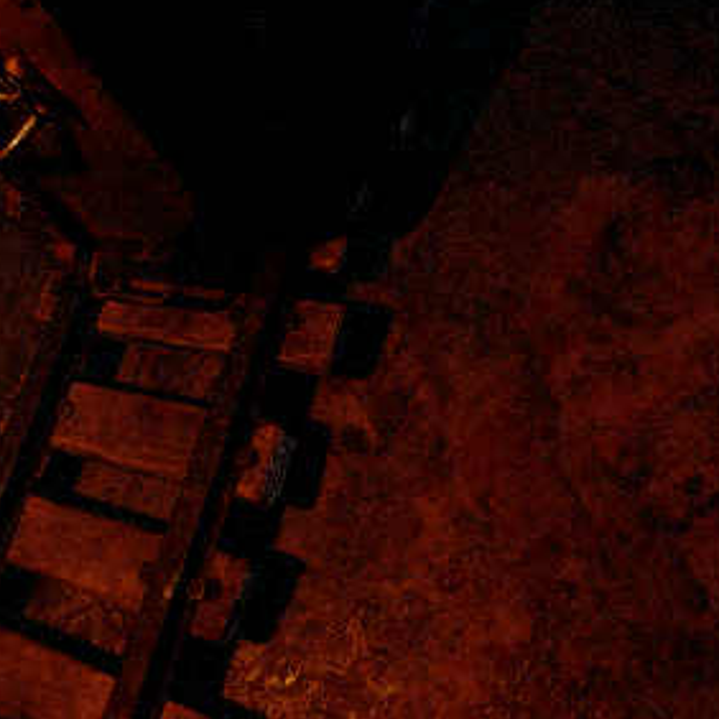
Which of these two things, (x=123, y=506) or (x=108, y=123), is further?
(x=123, y=506)

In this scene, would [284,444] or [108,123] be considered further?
[284,444]

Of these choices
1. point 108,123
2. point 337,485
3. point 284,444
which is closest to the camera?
point 108,123

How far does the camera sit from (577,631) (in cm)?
221

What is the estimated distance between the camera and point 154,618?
84.4 inches

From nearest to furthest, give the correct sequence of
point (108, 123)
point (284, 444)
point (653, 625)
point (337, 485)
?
1. point (108, 123)
2. point (653, 625)
3. point (284, 444)
4. point (337, 485)

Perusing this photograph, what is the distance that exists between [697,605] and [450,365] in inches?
36.0

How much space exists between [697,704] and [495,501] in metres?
0.67

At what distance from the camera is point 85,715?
7.15ft

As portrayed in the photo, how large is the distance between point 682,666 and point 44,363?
2013 mm

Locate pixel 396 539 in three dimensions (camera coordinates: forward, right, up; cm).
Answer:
(249, 9, -54)

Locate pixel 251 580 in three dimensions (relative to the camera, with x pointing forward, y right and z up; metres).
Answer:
(2.27, -0.32, -0.62)

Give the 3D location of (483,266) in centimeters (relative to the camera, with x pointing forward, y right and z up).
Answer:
(273, 37, 29)

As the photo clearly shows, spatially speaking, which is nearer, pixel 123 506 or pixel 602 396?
pixel 602 396

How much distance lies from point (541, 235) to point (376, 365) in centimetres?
64

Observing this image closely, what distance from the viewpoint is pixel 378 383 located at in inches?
106

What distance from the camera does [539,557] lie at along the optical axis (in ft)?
7.65

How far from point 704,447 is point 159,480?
5.26 ft

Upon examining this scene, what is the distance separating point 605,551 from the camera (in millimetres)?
2274

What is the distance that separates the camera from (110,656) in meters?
2.49

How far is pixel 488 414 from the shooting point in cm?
253

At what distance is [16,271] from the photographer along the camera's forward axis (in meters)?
3.27

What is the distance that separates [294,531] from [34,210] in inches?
49.7
